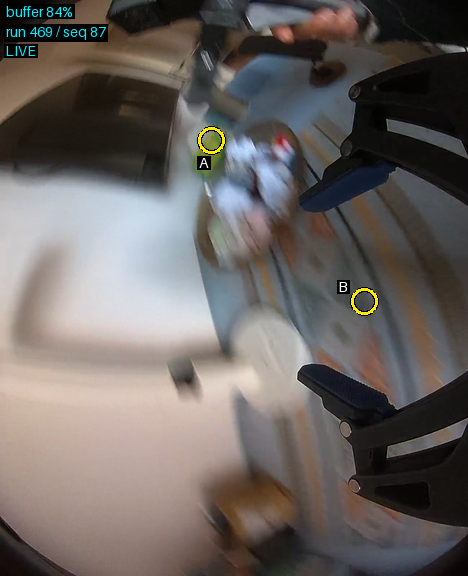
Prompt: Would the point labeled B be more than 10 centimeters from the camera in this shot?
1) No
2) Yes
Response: 2)

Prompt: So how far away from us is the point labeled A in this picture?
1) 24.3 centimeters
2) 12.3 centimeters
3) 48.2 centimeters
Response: 3)

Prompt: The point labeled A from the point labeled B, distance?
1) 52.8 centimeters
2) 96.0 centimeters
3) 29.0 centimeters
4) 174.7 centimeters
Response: 1)

